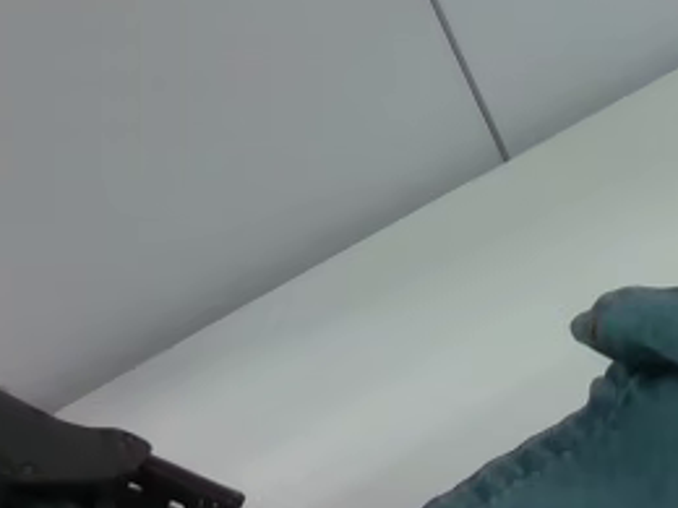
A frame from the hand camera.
Operator: How far back from the lens is the point at <249, 204>? Roughly is fine.
Robot: 34 inches
Operator: How far back from the lens is the point at <551, 74>? Roughly is fine.
Robot: 35 inches
Operator: How far back from the lens is the point at <56, 147>? Roughly is fine.
Robot: 33 inches
Operator: How far back from the lens is the point at <29, 50>? Roughly is fine.
Robot: 32 inches
Operator: How far back from the lens is the point at <129, 74>? Roughly is fine.
Robot: 33 inches
